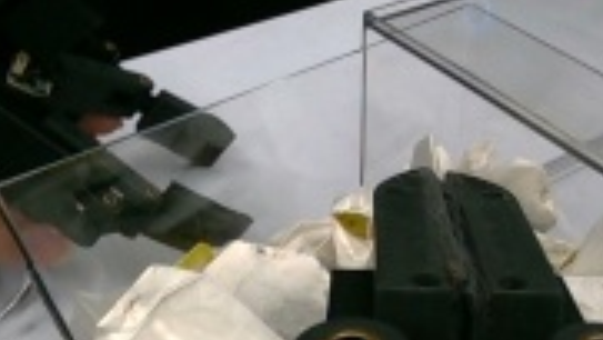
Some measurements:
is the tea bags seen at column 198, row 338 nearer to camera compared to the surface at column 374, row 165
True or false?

True.

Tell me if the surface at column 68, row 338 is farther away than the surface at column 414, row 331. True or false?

True.

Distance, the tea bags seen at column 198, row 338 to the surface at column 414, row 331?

11.9 cm or so.

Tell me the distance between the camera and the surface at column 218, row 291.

The depth is 19.7 cm.

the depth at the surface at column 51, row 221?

19.8 cm.

